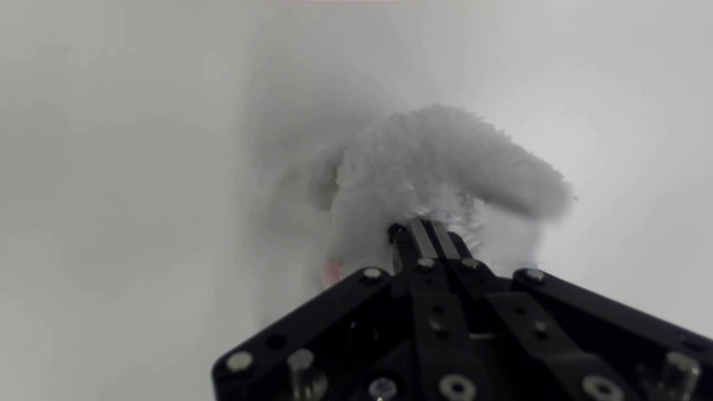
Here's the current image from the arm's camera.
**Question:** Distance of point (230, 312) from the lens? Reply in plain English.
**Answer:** In camera coordinates, point (230, 312) has a depth of 25.0cm.

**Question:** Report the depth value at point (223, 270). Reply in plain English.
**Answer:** The distance from the camera to point (223, 270) is 24.4cm.

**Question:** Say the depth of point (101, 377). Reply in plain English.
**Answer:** The distance from the camera to point (101, 377) is 24.7cm.

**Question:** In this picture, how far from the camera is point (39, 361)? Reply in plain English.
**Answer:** The depth at point (39, 361) is 24.0cm.

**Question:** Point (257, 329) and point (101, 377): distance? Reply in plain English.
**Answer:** Straight-line distance, point (257, 329) to point (101, 377): 10.3cm.

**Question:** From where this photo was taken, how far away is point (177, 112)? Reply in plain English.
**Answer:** The depth of point (177, 112) is 22.3cm.

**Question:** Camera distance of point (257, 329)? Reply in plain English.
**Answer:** Along the camera's viewing axis, point (257, 329) is 25.5cm out.

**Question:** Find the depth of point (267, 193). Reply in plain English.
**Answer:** The camera is separated from point (267, 193) by 23.9cm.

